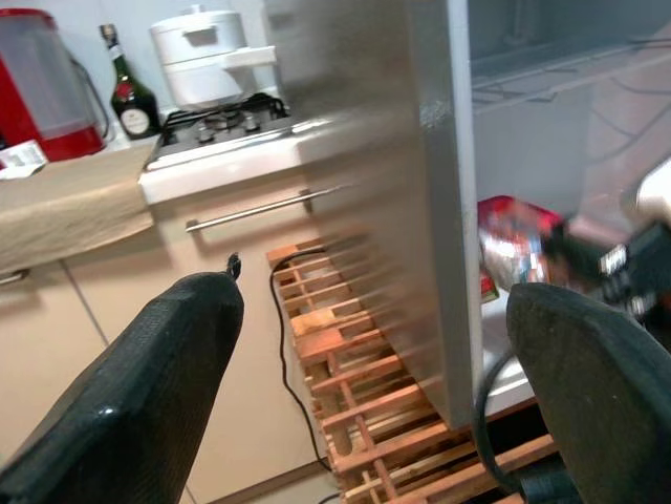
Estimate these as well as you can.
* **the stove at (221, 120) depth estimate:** 0.802 metres
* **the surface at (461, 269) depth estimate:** 0.265 metres
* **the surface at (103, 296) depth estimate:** 0.666 metres
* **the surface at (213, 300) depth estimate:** 0.084 metres
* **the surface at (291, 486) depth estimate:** 0.980 metres
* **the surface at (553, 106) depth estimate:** 0.443 metres
